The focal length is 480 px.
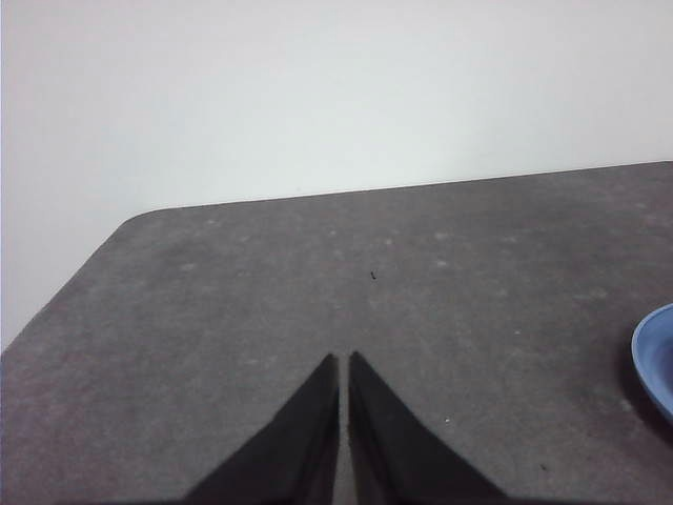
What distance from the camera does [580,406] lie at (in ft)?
1.056

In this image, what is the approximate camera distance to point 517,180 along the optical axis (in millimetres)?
740

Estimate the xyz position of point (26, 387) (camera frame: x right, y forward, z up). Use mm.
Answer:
(-252, 380, -107)

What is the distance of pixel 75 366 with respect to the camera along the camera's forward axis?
1.310ft

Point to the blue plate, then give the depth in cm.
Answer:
(654,359), 33.9 cm

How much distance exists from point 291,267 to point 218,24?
34.9 centimetres

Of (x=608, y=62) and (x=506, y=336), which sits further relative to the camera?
(x=608, y=62)

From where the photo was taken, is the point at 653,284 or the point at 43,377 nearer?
the point at 43,377

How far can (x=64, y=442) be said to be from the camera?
0.325m

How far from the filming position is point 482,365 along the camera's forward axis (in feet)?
1.200

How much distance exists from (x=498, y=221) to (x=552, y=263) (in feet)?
0.391

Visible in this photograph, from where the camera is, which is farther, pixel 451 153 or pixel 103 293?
pixel 451 153

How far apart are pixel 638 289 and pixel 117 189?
680mm

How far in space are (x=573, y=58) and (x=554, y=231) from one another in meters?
0.286

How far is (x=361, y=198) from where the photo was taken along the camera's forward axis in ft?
2.369

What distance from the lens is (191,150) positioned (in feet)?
2.294

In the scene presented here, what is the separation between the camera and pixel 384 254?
1.799ft

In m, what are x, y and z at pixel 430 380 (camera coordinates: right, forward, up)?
(0.064, 0.355, -0.095)
